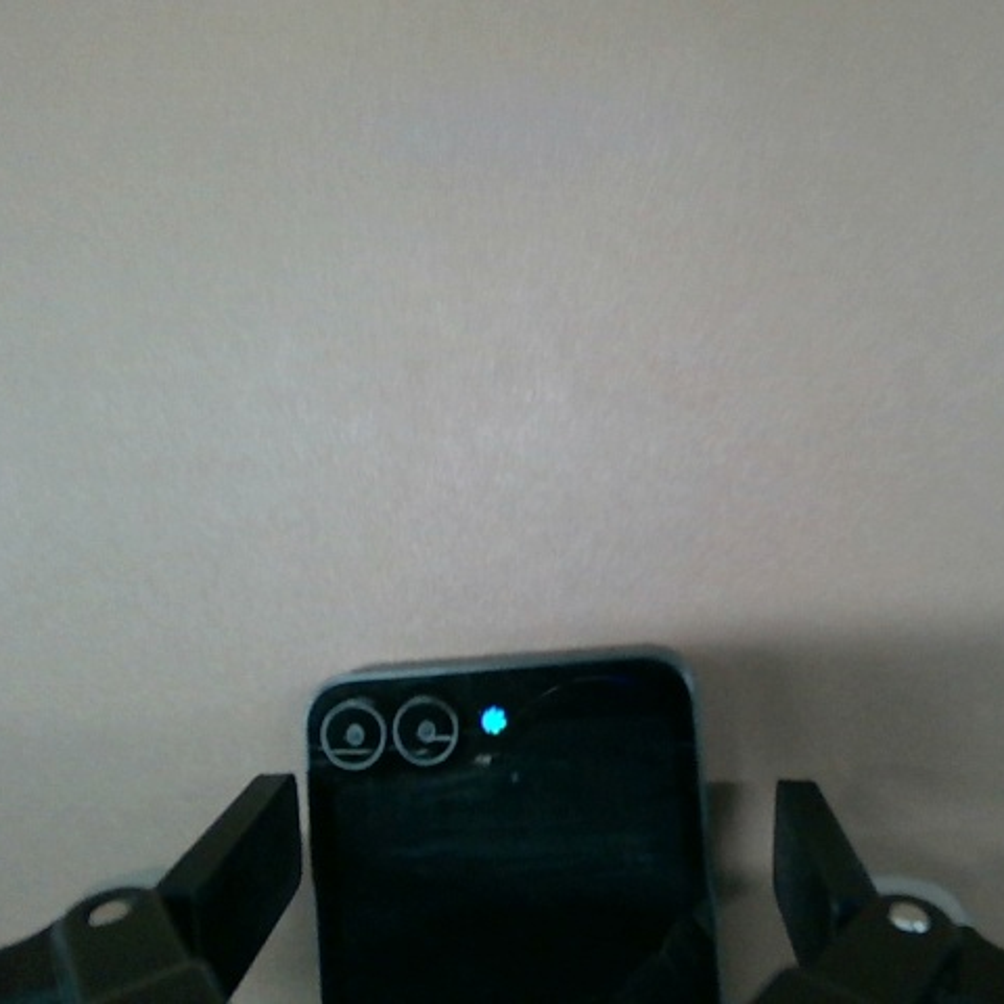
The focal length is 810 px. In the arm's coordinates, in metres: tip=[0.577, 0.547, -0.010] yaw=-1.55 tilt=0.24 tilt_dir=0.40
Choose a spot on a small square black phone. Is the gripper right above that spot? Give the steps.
Small square black phone: pixel (511, 839)
Going straight down, the gripper lands at: (544, 799)
Offset right in the image ≈ -0.002 m
Offset up in the image ≈ -0.001 m
Image right, in the arm's axes = (cos(yaw), sin(yaw)) = (cos(-1.55), sin(-1.55)) = (0.021, -1.000)
Image up, in the arm's axes = (-sin(yaw), cos(yaw)) = (1.000, 0.021)
Move = offset right × image right + offset up × image up = -0.002 × (0.021, -1.000) + (-0.001) × (1.000, 0.021) = (-0.001, 0.002) m
New position = tip + move = (0.577, 0.547) + (-0.001, 0.002) = (0.576, 0.549) m
Distance to move = √((-0.001)² + 0.002²) = 0.002 m
Lined up (within 0.02 m)? 0.002 < 0.02, so yes
